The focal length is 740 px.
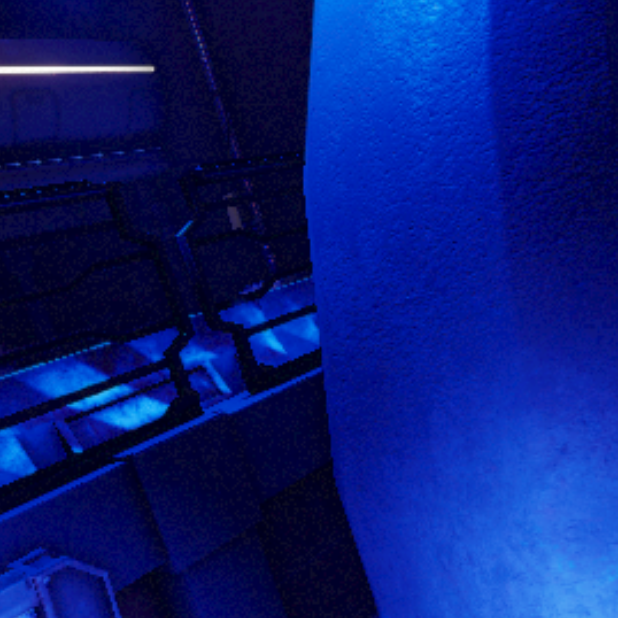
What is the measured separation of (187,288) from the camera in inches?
449

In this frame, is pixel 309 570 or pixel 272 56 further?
pixel 272 56

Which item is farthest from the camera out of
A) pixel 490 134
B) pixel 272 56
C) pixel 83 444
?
pixel 272 56

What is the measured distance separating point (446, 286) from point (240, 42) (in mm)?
7714

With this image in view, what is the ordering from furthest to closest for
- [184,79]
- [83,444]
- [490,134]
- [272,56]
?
[184,79], [272,56], [83,444], [490,134]

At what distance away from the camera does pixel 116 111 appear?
10.3 meters

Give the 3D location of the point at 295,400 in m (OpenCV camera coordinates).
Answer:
(-0.08, 0.54, 4.06)

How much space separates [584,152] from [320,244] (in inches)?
44.5

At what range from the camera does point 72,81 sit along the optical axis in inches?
386

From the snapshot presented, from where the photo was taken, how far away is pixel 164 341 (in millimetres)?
4679

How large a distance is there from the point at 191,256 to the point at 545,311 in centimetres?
203

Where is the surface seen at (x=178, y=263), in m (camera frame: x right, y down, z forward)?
(-1.97, -0.58, 11.40)

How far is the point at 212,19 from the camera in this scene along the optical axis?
32.9 ft

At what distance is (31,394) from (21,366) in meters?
6.19

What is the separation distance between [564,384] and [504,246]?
0.54 meters

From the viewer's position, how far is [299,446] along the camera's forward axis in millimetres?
4002

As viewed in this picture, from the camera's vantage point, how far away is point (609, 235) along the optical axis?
272 cm

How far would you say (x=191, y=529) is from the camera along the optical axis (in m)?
3.33

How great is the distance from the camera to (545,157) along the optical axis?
2774mm

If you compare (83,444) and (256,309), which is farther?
(256,309)

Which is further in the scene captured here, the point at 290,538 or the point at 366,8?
the point at 290,538

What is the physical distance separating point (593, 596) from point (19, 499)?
2.35 m

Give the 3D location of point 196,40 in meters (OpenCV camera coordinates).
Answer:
(-1.27, -2.91, 9.07)
